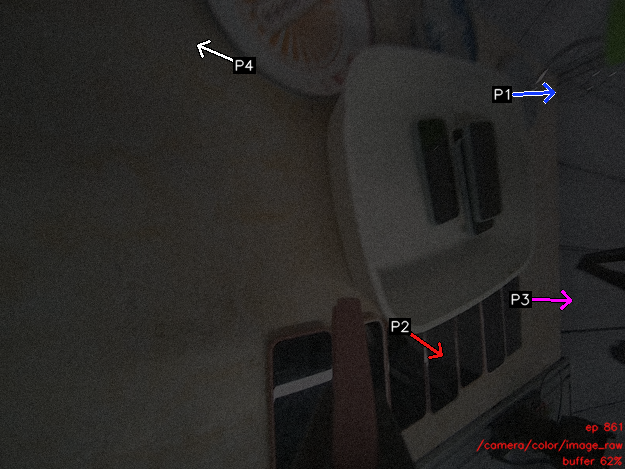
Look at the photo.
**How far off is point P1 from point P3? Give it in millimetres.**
513 mm

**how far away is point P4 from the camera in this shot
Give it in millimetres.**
258 mm

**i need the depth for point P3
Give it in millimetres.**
622 mm

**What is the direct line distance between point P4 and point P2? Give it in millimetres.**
465 mm

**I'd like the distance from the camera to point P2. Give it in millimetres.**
378 mm

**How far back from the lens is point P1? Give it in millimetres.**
615 mm

